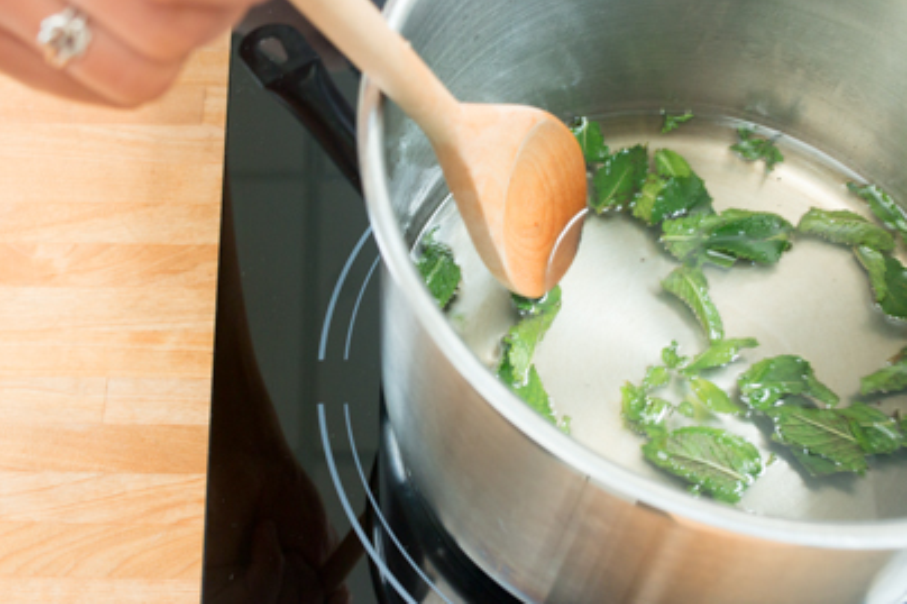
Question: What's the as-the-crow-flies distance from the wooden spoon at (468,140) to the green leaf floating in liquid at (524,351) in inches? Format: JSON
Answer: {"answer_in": 5.0}

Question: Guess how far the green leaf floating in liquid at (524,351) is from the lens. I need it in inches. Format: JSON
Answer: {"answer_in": 24.0}

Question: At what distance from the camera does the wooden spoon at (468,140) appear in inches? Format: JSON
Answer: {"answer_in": 20.6}

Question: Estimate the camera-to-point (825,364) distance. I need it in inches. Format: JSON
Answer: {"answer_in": 24.6}

